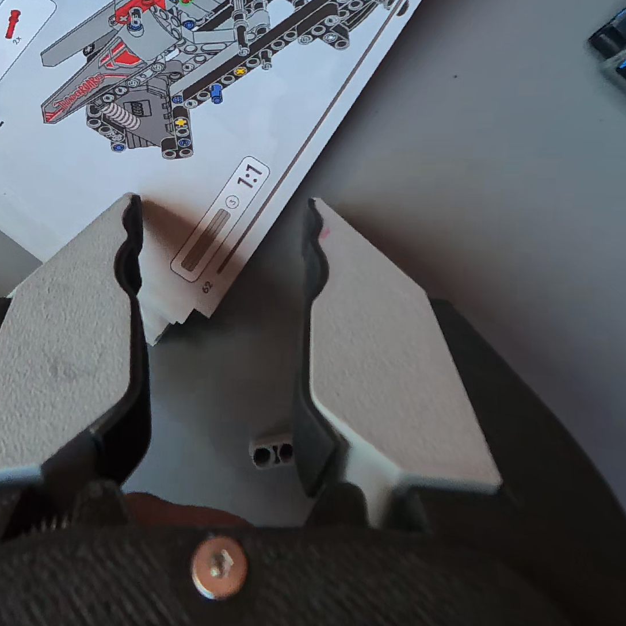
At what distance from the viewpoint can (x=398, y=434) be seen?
75mm

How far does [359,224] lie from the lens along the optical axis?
0.164 metres

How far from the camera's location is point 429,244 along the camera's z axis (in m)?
0.170

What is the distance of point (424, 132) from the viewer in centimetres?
16.8

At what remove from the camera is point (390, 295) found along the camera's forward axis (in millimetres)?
99

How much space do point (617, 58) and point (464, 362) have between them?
0.484ft

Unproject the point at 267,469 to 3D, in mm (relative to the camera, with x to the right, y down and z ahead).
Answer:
(-17, 49, 159)

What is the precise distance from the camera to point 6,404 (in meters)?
0.067

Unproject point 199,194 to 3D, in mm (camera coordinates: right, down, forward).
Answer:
(-38, -40, 146)

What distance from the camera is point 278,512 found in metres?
0.161

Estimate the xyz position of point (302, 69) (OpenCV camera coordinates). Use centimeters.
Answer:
(-0.4, -8.3, 14.9)

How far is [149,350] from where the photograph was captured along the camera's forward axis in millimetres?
149

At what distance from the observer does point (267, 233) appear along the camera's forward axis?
0.157 metres
